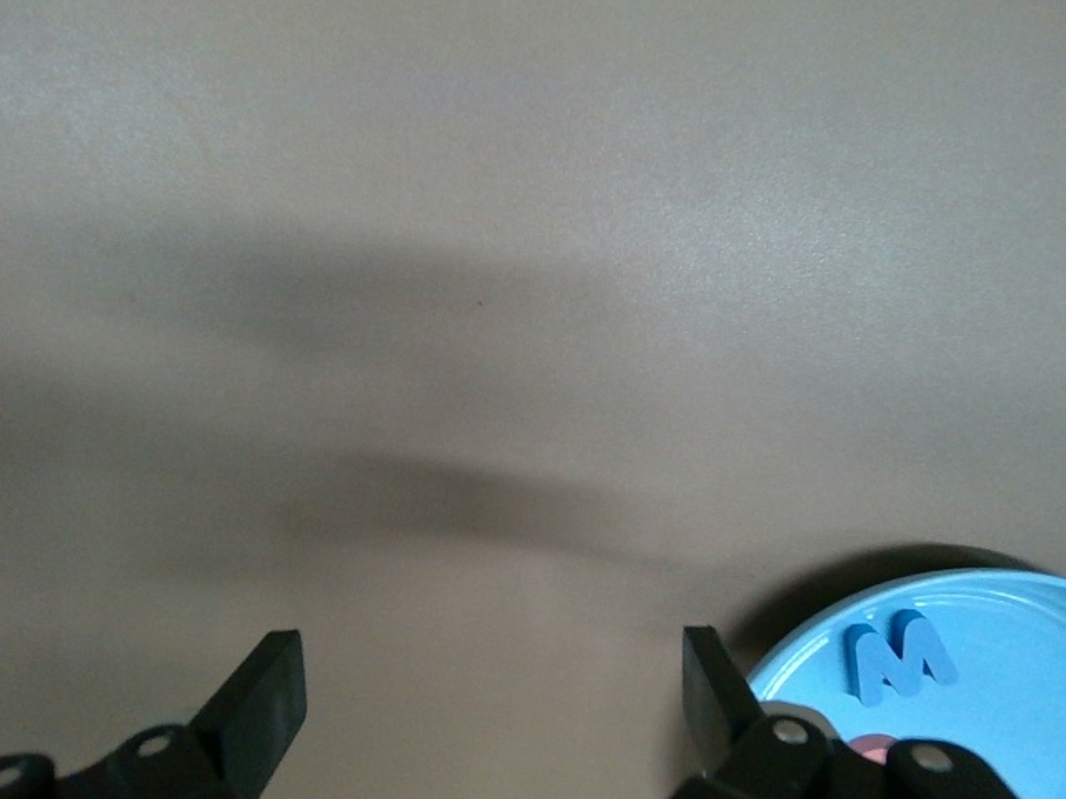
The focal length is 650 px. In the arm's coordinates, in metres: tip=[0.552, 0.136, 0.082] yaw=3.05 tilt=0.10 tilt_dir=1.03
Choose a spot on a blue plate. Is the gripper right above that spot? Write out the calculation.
Blue plate: pixel (1016, 665)
Where the gripper would land: (515, 512)
Error right in the picture: about 0.196 m
Error up in the picture: about -0.063 m
Picture right, in the arm's axes = (cos(yaw), sin(yaw)) = (cos(3.05), sin(3.05)) = (-0.996, 0.091)
Picture up, in the arm's axes = (-sin(yaw), cos(yaw)) = (-0.091, -0.996)
Move = error right * picture right + error up * picture up = 0.196 * (-0.996, 0.091) + (-0.063) * (-0.091, -0.996) = (-0.189, 0.081) m
Goal = tip + move = (0.552, 0.136) + (-0.189, 0.081) = (0.363, 0.217) m
Distance to move = sqrt((-0.189)^2 + 0.081^2) = 0.206 m
Lined up (within 0.02 m)? 0.206 >= 0.02, so no
